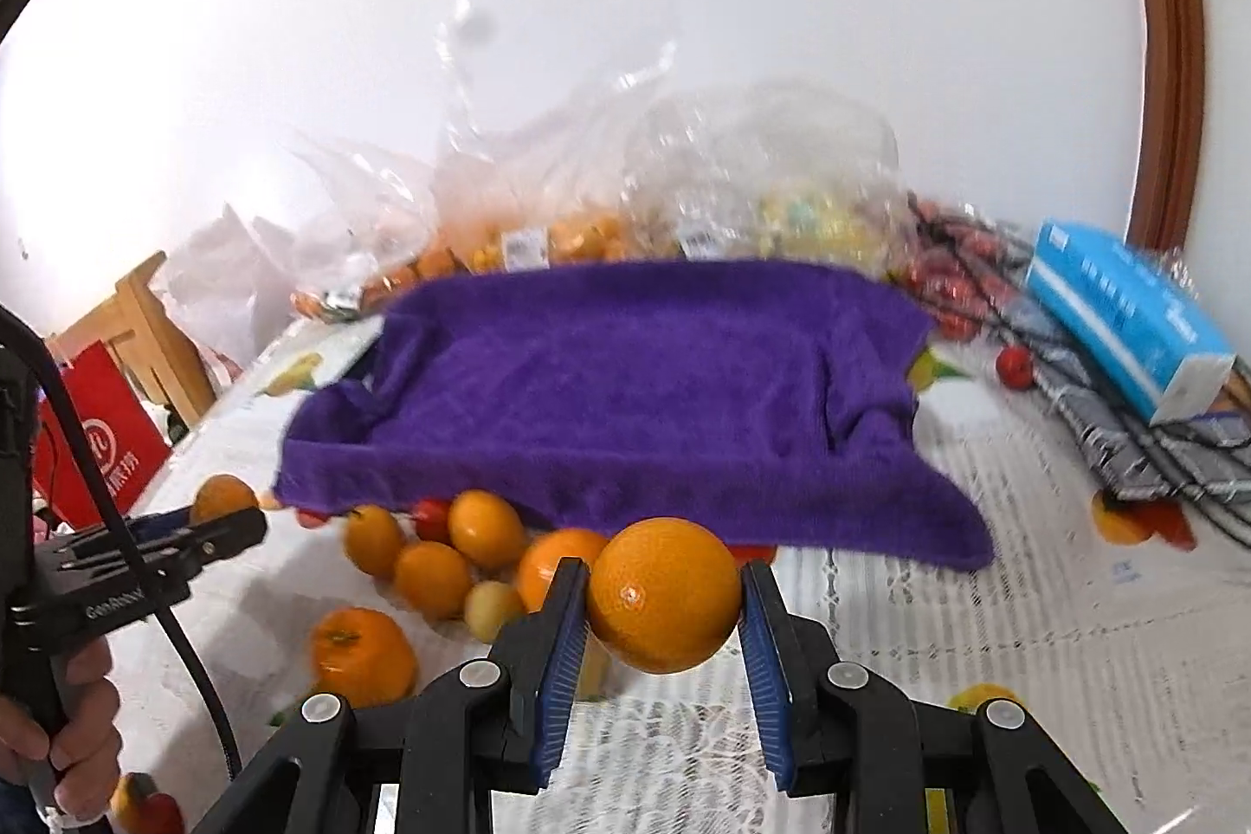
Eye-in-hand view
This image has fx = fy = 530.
Suppose a cable pulls the larger orange located at 665,582 and the small red fruit located at 1011,363 toward the lens at the same speed. Does the larger orange located at 665,582 arrive first?
A) yes B) no
A
If the larger orange located at 665,582 and the small red fruit located at 1011,363 swapped places, which one would move rightward in the picture, the small red fruit located at 1011,363 or the larger orange located at 665,582?
A) the small red fruit B) the larger orange
B
